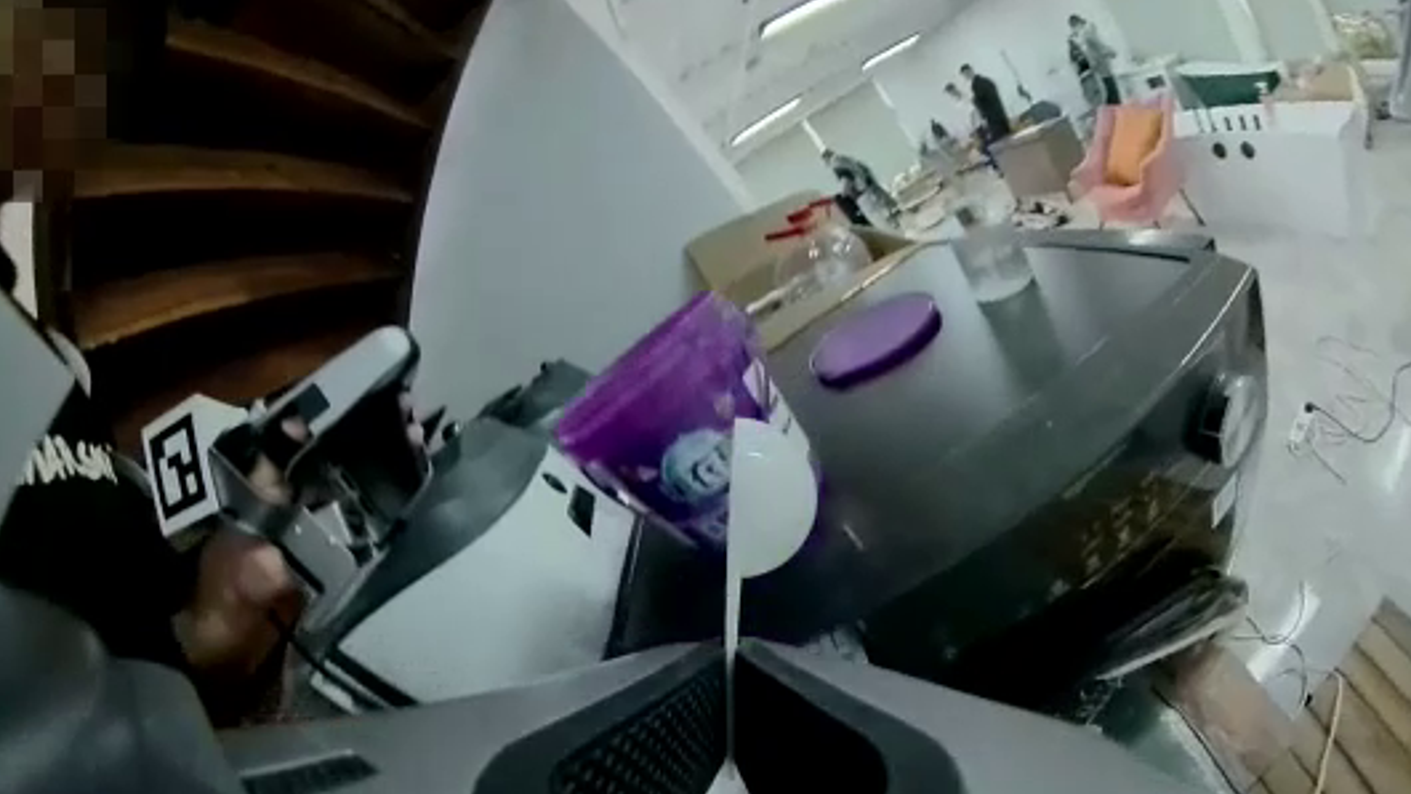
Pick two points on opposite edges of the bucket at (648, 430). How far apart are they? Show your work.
Real size ≈ 14.1 cm
Edges: (628, 503), (749, 321)
Size in the image = sqrt((749 - 628)^2 + (503 - 321)^2) = 219 px
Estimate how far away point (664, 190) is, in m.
1.309
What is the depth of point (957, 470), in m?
0.230
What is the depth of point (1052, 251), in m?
0.338
